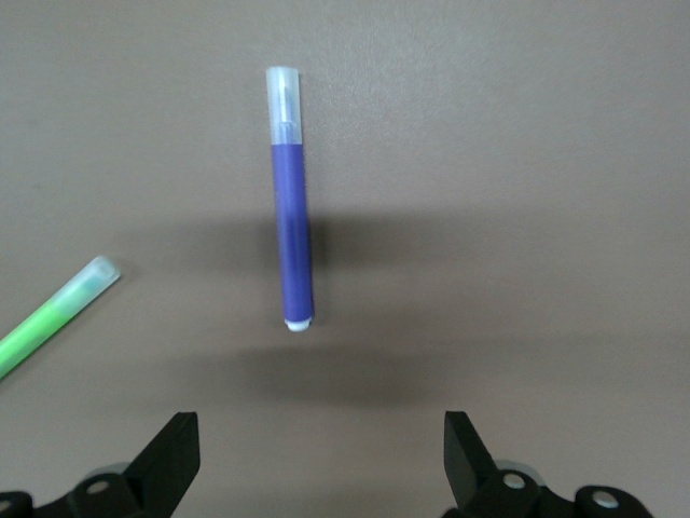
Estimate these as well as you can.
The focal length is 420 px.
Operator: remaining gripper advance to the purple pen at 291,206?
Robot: 5.5 cm.
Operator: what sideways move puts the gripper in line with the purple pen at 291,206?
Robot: Left: 1.8 cm.
